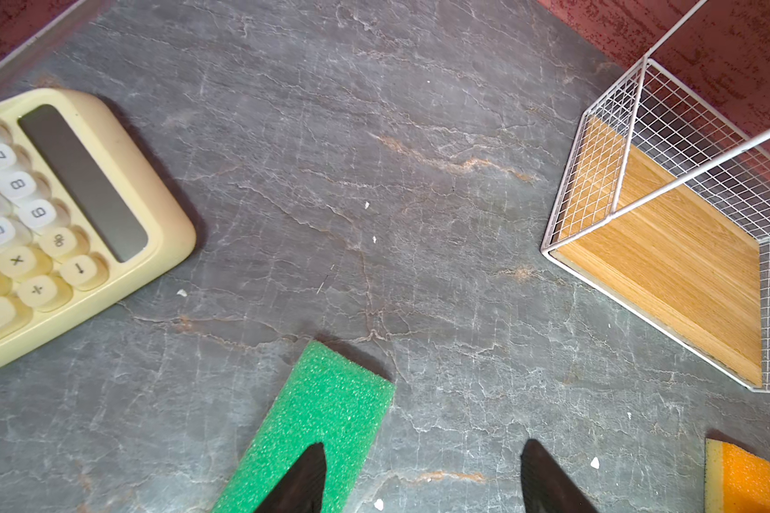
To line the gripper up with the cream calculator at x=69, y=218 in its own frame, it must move 3.4 centimeters up.
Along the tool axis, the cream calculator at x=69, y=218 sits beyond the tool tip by 12.0 centimeters.
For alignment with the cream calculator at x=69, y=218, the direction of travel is left.
